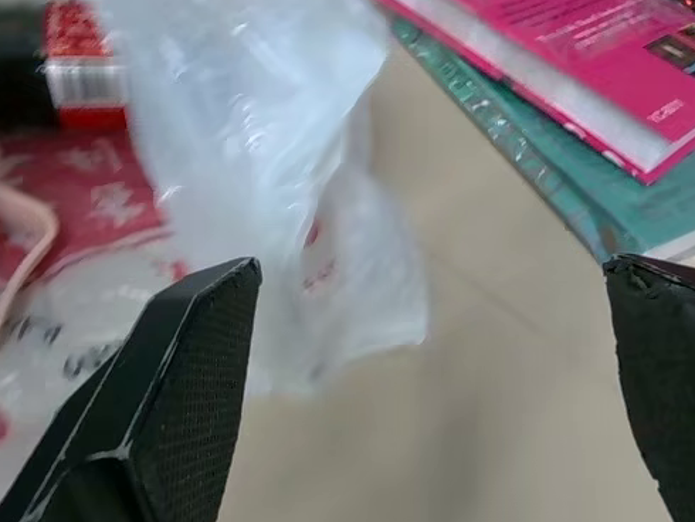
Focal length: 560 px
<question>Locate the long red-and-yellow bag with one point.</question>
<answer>not in the image</answer>
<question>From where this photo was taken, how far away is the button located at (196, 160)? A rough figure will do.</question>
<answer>not in frame</answer>
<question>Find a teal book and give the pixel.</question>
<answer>(671, 196)</answer>
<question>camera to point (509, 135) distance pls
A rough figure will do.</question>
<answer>32 cm</answer>
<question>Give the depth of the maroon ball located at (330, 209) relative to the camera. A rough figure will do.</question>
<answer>no maroon ball visible</answer>
